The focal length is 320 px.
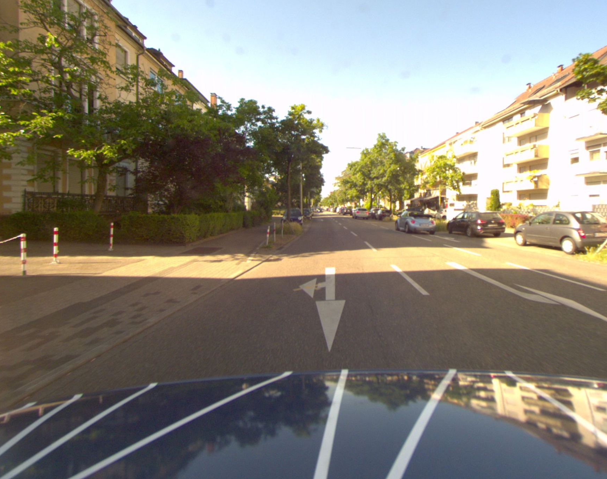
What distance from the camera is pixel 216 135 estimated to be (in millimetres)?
15949

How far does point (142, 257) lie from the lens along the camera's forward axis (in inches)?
439

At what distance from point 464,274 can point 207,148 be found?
9.58 meters

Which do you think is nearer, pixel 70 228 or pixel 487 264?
pixel 487 264

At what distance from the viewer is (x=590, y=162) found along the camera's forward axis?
69.7ft

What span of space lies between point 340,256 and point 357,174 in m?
30.6

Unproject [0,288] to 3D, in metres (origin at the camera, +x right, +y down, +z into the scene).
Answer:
(-6.00, 0.94, 7.45)

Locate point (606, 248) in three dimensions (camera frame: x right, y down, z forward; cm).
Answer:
(962, 33, 898)

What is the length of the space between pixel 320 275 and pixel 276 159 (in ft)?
41.6

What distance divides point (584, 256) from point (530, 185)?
20.1 meters

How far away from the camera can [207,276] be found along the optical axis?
859cm

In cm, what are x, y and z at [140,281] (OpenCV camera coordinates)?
(-364, 92, 803)

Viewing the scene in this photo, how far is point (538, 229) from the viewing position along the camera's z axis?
11195mm

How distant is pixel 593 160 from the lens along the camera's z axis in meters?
21.4

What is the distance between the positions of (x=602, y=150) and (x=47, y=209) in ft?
107

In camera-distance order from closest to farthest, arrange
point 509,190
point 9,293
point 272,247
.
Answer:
1. point 9,293
2. point 272,247
3. point 509,190

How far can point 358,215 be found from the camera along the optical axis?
141ft

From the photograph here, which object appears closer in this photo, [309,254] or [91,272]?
[91,272]

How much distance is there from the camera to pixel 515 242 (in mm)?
12479

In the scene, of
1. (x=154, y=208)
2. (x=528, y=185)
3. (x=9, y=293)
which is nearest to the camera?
(x=9, y=293)

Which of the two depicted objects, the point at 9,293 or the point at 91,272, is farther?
the point at 91,272

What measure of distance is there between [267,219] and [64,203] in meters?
18.2

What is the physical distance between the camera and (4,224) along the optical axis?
13035 millimetres
